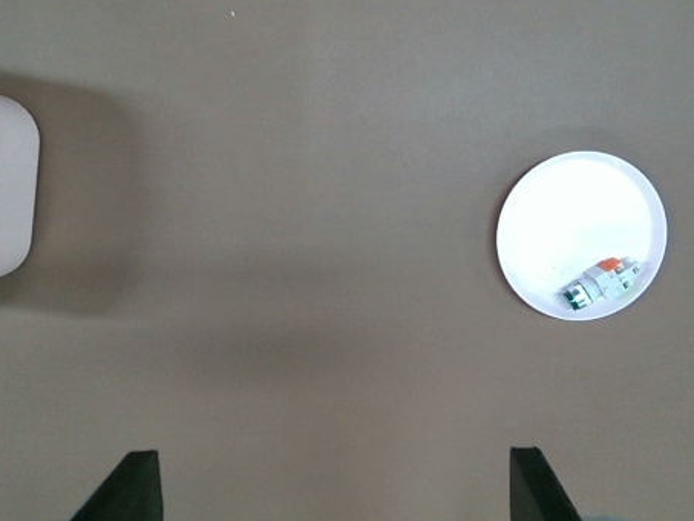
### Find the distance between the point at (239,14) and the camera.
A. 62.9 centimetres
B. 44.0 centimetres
A

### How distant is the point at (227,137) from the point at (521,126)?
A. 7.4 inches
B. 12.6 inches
B

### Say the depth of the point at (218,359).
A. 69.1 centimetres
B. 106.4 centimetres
A

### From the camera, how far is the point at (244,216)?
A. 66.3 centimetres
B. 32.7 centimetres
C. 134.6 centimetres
A

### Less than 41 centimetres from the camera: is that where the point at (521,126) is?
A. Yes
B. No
B

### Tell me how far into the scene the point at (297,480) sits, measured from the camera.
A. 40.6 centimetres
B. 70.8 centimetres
B

